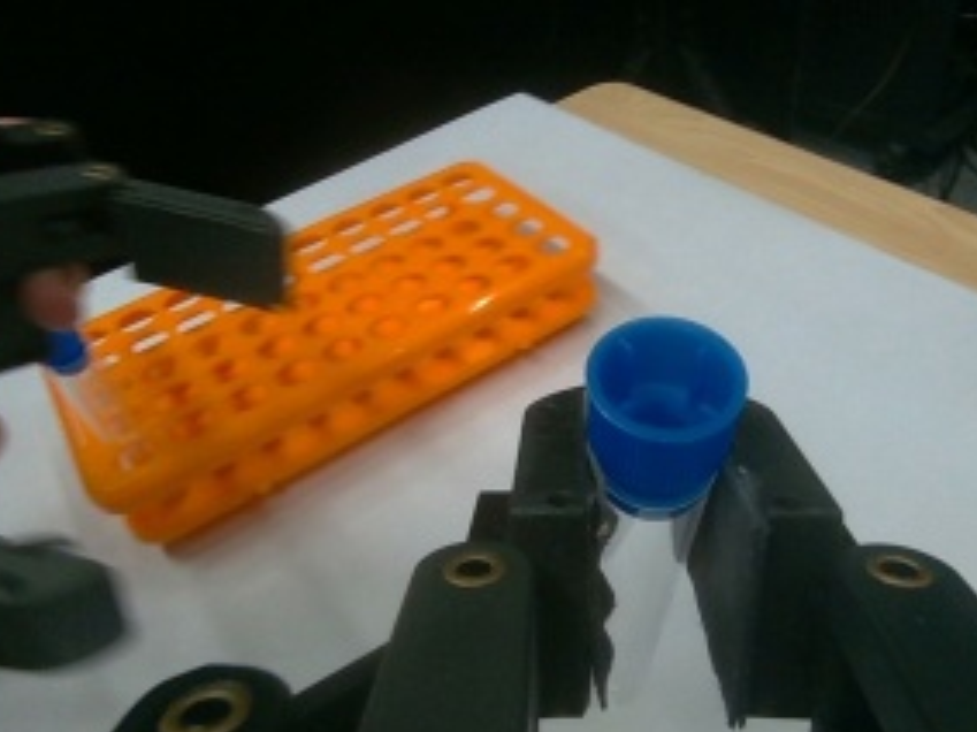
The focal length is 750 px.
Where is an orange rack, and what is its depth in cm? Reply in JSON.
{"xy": [440, 274], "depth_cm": 35.6}
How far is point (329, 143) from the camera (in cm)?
111.9
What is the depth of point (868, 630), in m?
0.063
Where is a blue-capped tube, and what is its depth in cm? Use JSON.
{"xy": [664, 371], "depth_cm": 8.6}
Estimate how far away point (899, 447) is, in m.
0.319
